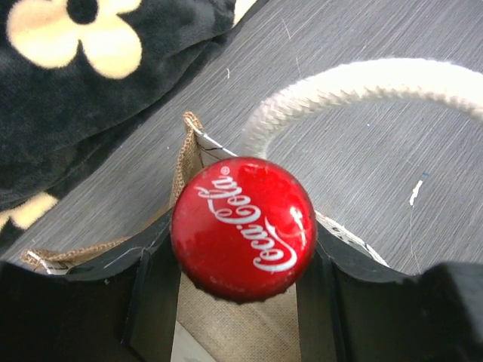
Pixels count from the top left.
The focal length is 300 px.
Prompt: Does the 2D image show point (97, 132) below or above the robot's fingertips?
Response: Point (97, 132) appears above the robot's fingertips in the 2D image.

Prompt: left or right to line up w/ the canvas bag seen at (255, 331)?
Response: From what I can see, right.

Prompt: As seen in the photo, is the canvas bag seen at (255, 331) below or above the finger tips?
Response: In the photo, the canvas bag seen at (255, 331) is below the finger tips.

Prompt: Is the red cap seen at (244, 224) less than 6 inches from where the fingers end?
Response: yep

